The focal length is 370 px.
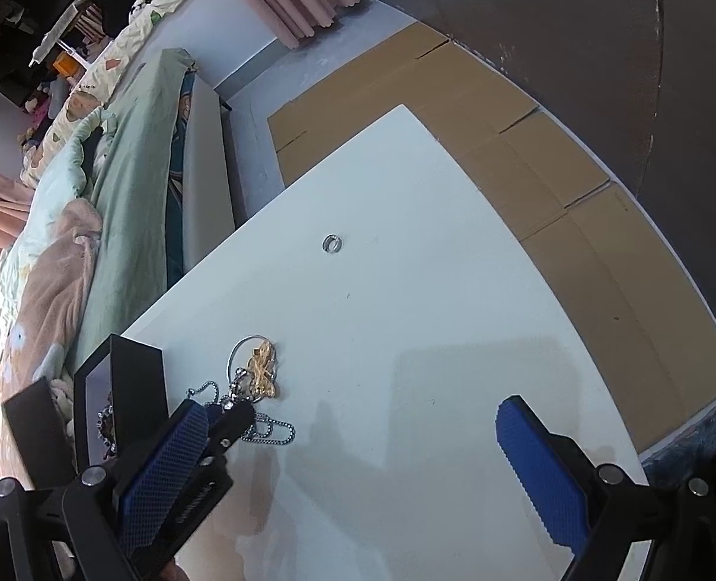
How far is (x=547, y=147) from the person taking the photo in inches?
26.41

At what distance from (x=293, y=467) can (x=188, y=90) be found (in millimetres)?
1387

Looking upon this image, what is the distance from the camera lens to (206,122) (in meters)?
1.117

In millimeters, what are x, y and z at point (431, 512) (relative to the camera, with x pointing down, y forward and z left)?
(116, 164, -39)

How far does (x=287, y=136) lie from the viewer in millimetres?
1144

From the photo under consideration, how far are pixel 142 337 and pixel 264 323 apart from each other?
0.192 metres

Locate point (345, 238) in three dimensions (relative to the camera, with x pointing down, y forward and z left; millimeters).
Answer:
(-36, 254, 9)

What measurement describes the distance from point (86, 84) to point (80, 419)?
170.5 centimetres

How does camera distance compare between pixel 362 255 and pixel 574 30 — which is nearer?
pixel 362 255

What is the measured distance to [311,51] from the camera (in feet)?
4.358

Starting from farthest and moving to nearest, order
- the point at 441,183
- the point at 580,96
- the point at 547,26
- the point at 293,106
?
the point at 293,106 → the point at 580,96 → the point at 547,26 → the point at 441,183

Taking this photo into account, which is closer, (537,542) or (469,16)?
(537,542)

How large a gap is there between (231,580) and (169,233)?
25.73 inches

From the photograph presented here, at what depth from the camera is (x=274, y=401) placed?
0.238 m

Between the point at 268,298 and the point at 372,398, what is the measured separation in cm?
11.7

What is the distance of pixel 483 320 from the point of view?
0.186 meters

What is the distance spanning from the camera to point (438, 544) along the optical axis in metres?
0.155

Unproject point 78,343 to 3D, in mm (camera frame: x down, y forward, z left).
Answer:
(87, 473, 465)

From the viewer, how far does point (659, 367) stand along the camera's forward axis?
0.438 meters

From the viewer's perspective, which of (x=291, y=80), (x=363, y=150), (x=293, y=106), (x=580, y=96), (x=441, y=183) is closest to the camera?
(x=441, y=183)

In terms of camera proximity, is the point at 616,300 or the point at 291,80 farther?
the point at 291,80

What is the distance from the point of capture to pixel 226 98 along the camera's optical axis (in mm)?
1522

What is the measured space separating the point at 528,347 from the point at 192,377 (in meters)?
0.265
